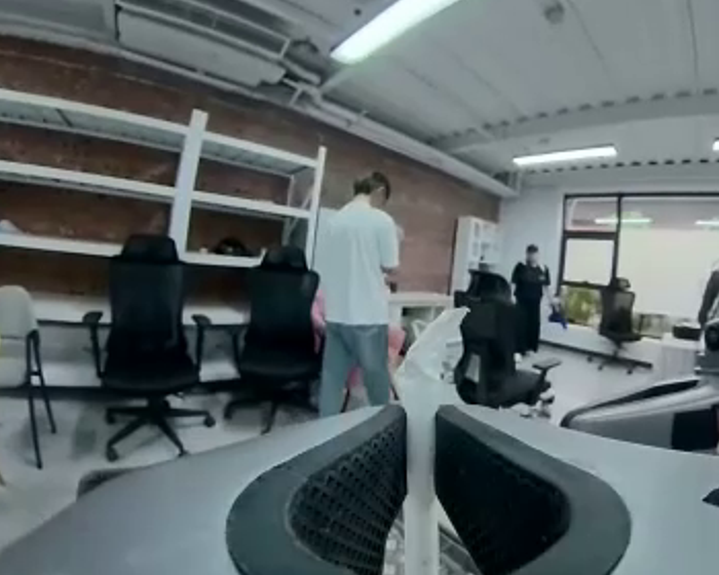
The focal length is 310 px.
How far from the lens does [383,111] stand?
3.011 metres

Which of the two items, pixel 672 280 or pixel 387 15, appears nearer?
pixel 387 15

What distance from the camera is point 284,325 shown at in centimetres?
207.2

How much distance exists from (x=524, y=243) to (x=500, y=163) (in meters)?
1.307

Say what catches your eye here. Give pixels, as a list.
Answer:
- straw [415, 522]

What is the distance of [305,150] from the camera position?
2.731 metres

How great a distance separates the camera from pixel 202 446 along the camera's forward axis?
59.70 inches

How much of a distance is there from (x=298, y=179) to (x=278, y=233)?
50.8 cm

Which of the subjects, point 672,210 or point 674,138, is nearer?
point 674,138

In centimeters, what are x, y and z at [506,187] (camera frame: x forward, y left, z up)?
(401.5, -211.8, 144.6)

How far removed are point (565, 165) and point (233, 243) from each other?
4222 millimetres

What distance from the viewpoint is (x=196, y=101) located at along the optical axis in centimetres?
214.4

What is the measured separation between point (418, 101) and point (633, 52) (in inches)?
76.09

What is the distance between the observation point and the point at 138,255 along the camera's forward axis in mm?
1603

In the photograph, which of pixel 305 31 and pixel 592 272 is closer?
pixel 305 31

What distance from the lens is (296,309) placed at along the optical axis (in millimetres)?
2107

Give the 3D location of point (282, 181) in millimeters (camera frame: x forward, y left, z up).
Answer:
(2686, 709, 937)

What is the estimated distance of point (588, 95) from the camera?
73.28 inches
